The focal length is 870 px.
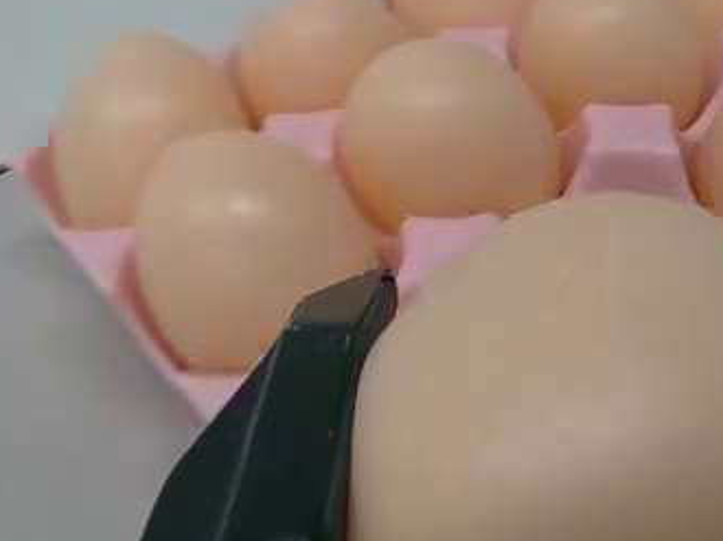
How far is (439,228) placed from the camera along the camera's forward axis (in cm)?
14.6

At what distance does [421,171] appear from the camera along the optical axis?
0.149 metres

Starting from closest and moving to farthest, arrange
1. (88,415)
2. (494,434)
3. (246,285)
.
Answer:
(494,434) → (246,285) → (88,415)

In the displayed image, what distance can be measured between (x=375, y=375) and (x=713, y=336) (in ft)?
0.087

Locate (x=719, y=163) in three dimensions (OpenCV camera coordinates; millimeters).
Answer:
(66, -20, 152)

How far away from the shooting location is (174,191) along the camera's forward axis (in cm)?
14.0

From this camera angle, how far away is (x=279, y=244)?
5.32 inches

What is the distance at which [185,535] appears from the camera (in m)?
0.062

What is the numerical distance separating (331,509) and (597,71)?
12.8 cm

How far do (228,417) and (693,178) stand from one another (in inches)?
4.72

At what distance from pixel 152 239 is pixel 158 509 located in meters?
0.080

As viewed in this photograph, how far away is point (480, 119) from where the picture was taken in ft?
0.487

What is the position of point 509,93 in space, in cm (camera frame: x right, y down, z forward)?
(2.7, -3.2, 15.3)

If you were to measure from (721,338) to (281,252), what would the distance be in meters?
0.084

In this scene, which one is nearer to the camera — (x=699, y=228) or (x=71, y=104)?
(x=699, y=228)

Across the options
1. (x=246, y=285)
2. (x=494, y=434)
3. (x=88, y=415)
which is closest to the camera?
(x=494, y=434)

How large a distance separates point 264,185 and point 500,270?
0.075 meters

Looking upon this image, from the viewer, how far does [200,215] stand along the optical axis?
0.136 m

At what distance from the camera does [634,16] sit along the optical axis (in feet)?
0.539

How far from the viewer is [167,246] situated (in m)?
0.138

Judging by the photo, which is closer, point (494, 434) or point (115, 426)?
point (494, 434)

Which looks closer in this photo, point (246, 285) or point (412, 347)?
point (412, 347)

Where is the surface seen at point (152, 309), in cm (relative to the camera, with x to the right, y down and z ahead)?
(-3.4, 0.6, 14.6)
